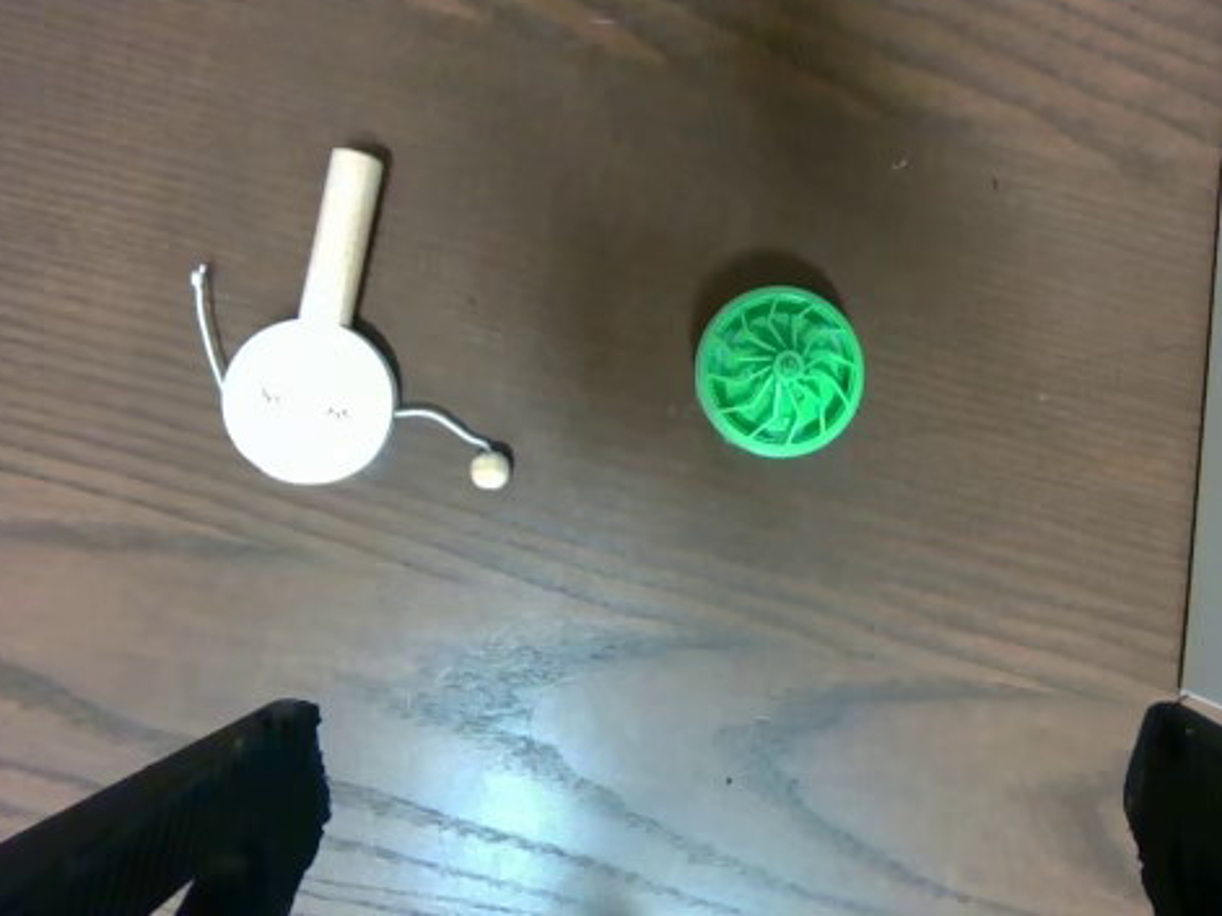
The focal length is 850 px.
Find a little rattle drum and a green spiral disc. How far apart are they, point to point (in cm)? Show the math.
Little rattle drum: at (307, 385), depth: about 25.6 cm
Green spiral disc: at (779, 359), depth: about 25.1 cm
Offset in the image plane: about 14.4 cm
Depth offset = 25.6 - 25.1 = 0.5 cm
Straight-line distance = sqrt(offset in the image plane^2 + depth offset^2) = sqrt(14.4^2 + 0.5^2) = 14.4 cm
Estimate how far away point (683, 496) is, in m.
0.276
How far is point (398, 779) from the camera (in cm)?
26.6
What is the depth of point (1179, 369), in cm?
29.3
